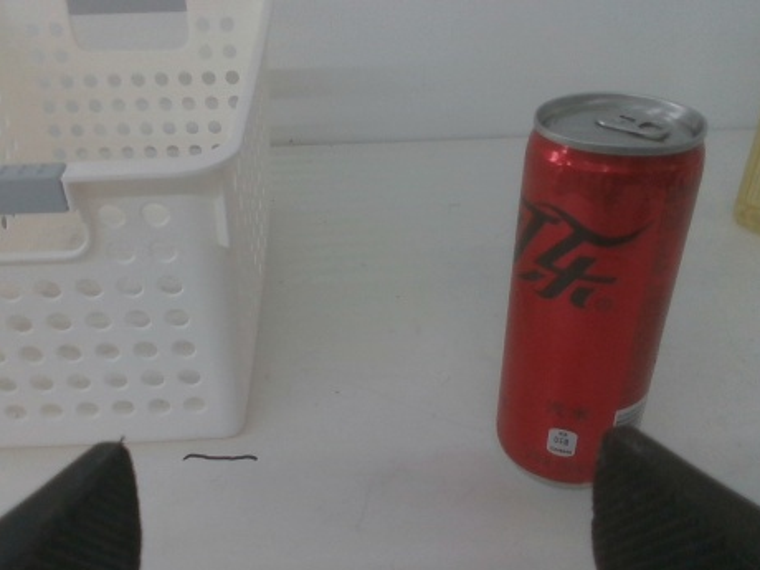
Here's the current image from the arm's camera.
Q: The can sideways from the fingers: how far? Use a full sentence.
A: For the fingers to line up with the can, the hand should shift 82 millimetres to the right.
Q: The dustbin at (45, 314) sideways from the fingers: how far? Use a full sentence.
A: For the fingers to line up with the dustbin, the hand should shift 111 millimetres to the left.
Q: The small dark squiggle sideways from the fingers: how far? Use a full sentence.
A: For the fingers to line up with the small dark squiggle, the hand should shift 56 millimetres to the left.
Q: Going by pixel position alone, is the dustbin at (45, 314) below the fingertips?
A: No.
